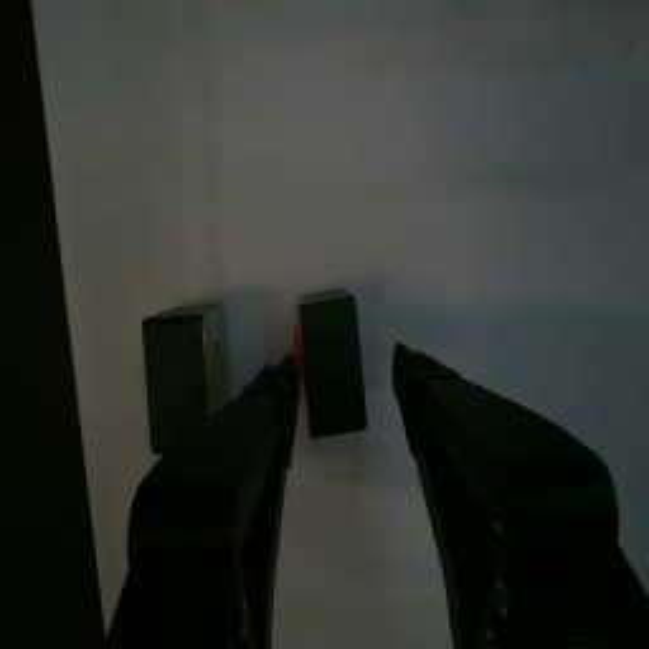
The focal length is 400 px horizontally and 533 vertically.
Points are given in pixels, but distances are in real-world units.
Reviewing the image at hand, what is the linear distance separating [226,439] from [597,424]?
0.180 metres

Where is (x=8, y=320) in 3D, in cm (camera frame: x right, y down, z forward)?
(-13.6, -0.2, 16.7)

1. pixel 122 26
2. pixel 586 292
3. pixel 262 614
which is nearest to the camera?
pixel 262 614

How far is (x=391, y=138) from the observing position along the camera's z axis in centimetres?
16.9

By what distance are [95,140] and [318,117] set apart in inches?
3.66

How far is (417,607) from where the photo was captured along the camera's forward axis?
18.8 centimetres

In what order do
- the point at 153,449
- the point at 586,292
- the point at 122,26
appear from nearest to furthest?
the point at 153,449 < the point at 122,26 < the point at 586,292

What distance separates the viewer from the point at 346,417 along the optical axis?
142 millimetres

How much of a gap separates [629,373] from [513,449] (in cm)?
14.9

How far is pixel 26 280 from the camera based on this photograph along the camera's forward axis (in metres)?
0.166

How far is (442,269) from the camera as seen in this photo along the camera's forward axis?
175 millimetres

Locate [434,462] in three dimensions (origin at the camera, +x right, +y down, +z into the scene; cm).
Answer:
(3.2, 3.0, 11.7)

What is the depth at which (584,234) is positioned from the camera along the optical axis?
17.8cm

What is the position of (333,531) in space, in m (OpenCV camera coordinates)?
(0.003, 0.071, 0.183)

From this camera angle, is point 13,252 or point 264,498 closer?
point 264,498

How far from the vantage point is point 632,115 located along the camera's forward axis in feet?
0.572

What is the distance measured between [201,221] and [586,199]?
171 mm

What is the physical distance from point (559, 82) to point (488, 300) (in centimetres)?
7.7

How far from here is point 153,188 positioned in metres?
0.166

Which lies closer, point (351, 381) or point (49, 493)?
point (351, 381)

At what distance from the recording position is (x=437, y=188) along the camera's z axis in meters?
0.172

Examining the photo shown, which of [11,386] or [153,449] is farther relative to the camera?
[11,386]

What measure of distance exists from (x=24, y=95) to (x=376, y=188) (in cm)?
14.8
